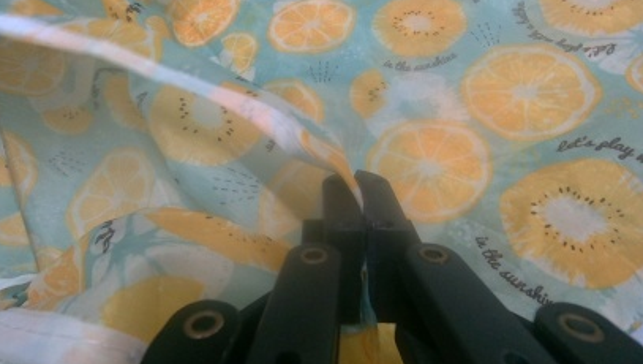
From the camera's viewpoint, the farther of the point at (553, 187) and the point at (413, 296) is the point at (553, 187).
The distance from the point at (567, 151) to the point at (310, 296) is 12.4cm.
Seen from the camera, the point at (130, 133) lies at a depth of 17.4cm.
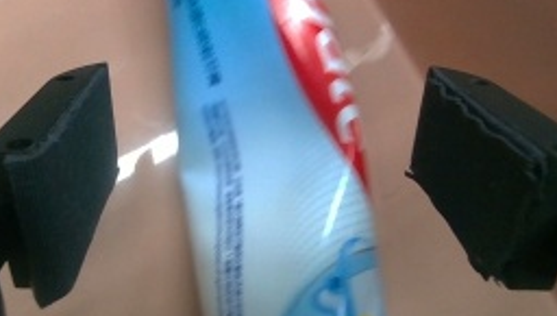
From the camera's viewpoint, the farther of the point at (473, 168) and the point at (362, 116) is the point at (362, 116).
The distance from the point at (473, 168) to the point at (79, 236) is 7.4cm.
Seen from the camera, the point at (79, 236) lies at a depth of 8.6cm.
